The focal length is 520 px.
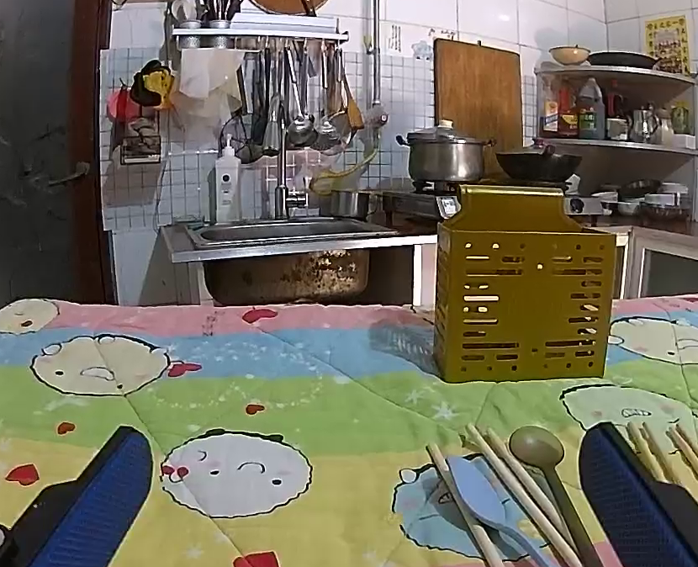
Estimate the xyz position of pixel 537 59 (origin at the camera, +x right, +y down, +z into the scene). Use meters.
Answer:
(0.836, -1.001, 2.058)

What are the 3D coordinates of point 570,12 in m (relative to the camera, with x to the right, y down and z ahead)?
(1.055, -1.306, 2.090)

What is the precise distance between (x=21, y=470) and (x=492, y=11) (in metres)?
2.241

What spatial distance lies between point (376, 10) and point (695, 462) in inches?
70.85

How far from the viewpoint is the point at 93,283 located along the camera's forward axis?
1570 millimetres

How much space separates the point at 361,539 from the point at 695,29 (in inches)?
97.30

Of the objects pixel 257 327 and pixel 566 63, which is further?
pixel 566 63

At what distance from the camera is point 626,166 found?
2181 mm

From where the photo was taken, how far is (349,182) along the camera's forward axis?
178.5cm

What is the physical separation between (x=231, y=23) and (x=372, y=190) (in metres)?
0.745

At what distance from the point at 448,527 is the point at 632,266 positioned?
5.664ft

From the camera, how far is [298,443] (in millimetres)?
331

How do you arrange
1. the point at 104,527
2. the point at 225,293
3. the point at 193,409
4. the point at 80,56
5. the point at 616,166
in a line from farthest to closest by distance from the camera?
the point at 616,166, the point at 80,56, the point at 225,293, the point at 193,409, the point at 104,527

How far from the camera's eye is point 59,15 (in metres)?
1.342

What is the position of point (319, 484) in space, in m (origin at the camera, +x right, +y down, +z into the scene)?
(-0.017, 0.116, 0.284)

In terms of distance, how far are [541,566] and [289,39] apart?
170.8cm

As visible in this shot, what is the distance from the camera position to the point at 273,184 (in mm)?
1688

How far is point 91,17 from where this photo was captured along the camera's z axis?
1.376 metres

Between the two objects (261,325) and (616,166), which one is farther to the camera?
(616,166)

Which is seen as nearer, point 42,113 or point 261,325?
point 261,325

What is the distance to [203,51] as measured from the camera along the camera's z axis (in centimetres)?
140.9

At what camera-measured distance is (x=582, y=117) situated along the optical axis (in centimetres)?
201.0

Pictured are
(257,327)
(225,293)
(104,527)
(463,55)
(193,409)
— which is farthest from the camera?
(463,55)
